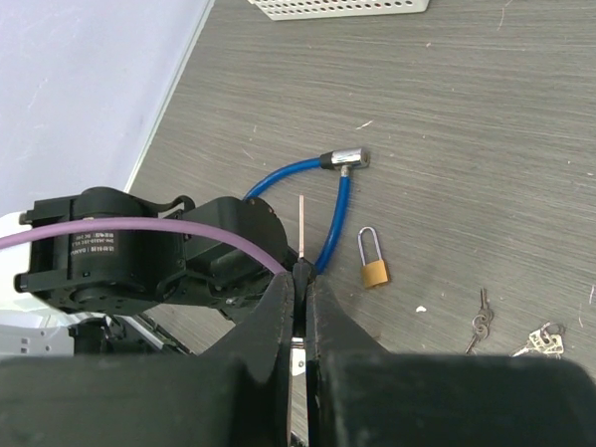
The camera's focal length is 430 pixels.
[INFO] farther object (the brass lock seen at <374, 270> | the key seen at <301, 220>): The key.
[INFO] nearer item, the spot at <385, 212> vs the spot at <60, 257>: The spot at <60, 257>.
[INFO] camera distance the spot at <1, 158> minus the spot at <499, 122>: 26.7 cm.
[INFO] deeper of the spot at <101, 231> and the spot at <535, 211>: The spot at <535, 211>.
[INFO] the spot at <384, 329> depth estimate: 46.3 cm.
